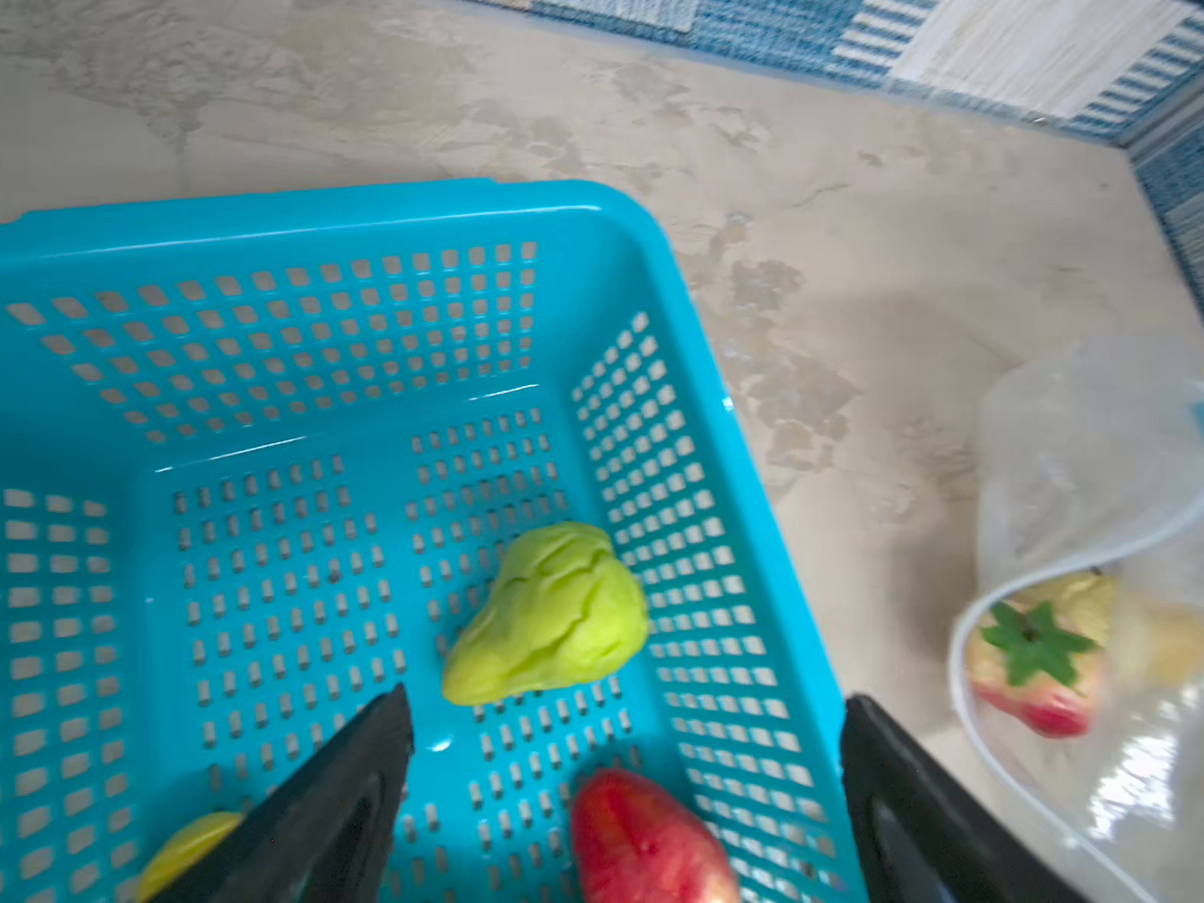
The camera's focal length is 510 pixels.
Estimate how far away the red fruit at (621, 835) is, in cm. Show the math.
True size ≈ 5.8 cm
Edge pixels: (571, 835), (712, 835)
Size in the image = 712 − 571 = 141 px
Depth = focal length × true size ÷ size in the image = 510 × 5.8 ÷ 141 = 21.0 cm
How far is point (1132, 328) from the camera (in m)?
0.464
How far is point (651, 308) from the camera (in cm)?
20.5
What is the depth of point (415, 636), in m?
0.230
